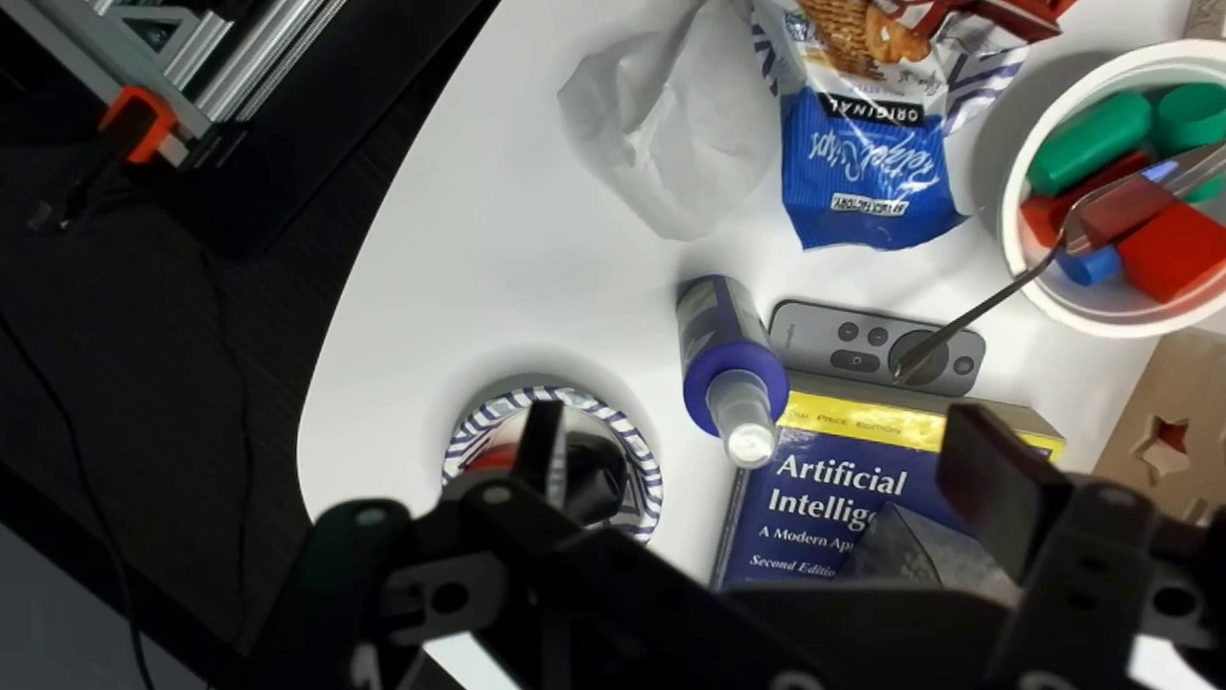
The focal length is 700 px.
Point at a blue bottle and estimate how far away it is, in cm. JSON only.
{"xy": [731, 362], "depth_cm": 32.5}
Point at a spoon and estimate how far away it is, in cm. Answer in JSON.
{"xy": [1101, 225], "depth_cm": 39.6}
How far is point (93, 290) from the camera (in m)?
1.339
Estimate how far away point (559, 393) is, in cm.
45.1
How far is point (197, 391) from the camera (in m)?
1.401
